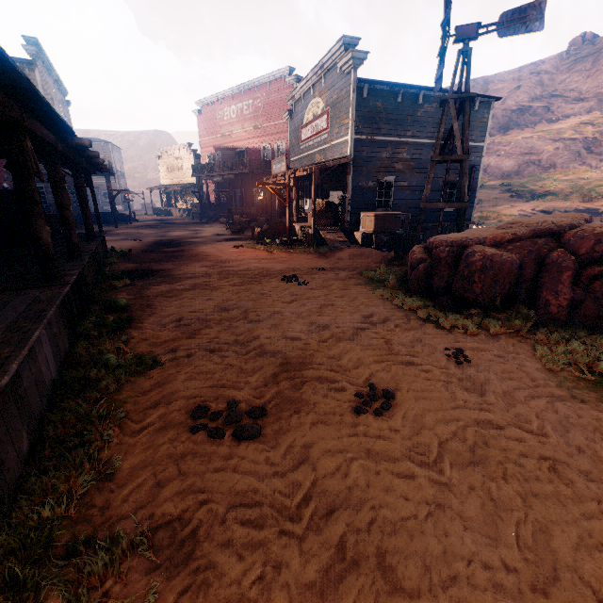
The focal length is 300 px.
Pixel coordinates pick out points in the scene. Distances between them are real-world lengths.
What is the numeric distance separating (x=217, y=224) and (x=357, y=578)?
2916 centimetres

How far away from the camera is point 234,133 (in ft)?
106

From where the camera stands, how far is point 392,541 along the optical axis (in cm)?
227

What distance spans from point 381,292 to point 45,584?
7.32 meters

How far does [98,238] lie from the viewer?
11.3m

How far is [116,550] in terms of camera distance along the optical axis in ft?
7.11

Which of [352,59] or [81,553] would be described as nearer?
[81,553]

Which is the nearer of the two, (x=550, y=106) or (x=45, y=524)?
(x=45, y=524)

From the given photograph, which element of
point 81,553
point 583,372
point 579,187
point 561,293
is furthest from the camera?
point 579,187

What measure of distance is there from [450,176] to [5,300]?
18.2 m

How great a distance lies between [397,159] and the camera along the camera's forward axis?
1486cm

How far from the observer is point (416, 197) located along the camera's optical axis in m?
15.8

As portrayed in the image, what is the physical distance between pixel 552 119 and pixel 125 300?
7399cm

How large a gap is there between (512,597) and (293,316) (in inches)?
200

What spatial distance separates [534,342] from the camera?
5.23 m

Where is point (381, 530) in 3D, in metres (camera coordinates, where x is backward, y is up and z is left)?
(-2.34, -1.78, -0.62)

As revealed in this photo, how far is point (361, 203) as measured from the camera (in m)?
15.0

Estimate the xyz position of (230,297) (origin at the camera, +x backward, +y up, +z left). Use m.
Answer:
(-7.79, 0.11, 1.84)

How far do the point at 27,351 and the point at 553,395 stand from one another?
20.4 ft

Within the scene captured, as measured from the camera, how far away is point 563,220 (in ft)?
20.3

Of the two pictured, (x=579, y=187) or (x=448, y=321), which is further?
(x=579, y=187)

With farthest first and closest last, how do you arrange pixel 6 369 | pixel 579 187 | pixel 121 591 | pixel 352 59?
pixel 579 187 > pixel 352 59 > pixel 6 369 > pixel 121 591

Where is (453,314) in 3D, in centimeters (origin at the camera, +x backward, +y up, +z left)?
(-637, -27, -322)
